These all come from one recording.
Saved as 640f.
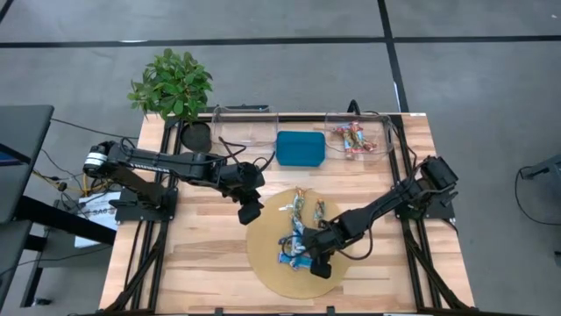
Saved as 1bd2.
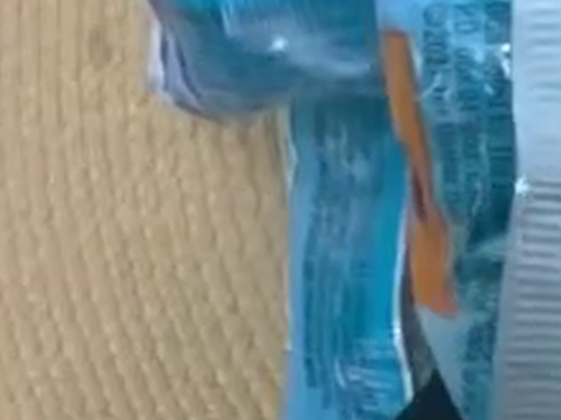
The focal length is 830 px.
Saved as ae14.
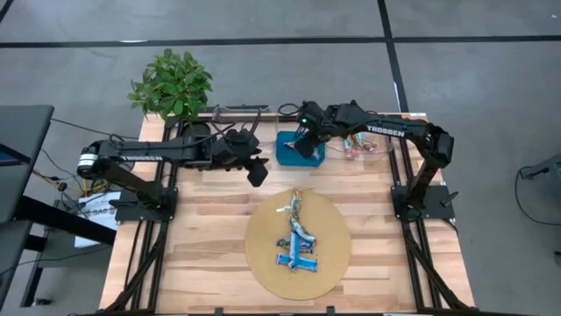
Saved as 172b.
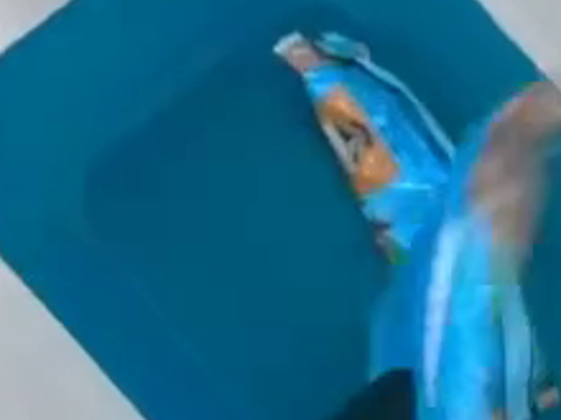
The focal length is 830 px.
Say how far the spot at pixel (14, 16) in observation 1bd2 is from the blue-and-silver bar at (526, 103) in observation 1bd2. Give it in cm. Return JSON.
{"value_cm": 13}
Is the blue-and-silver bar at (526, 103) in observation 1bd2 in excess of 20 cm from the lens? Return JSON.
{"value": false}
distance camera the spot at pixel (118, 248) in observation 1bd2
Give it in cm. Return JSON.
{"value_cm": 17}
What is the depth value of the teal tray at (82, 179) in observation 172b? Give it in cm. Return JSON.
{"value_cm": 26}
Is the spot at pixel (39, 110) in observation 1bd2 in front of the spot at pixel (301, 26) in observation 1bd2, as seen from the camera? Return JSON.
{"value": false}
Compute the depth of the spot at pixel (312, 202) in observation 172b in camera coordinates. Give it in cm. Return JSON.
{"value_cm": 27}
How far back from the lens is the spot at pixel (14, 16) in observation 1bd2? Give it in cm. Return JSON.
{"value_cm": 18}
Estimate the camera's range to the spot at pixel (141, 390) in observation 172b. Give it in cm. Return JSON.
{"value_cm": 21}
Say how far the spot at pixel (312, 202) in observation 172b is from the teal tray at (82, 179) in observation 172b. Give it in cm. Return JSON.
{"value_cm": 7}
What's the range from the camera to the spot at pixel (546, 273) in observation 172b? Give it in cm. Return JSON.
{"value_cm": 26}
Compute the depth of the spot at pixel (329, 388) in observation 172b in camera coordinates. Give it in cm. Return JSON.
{"value_cm": 26}
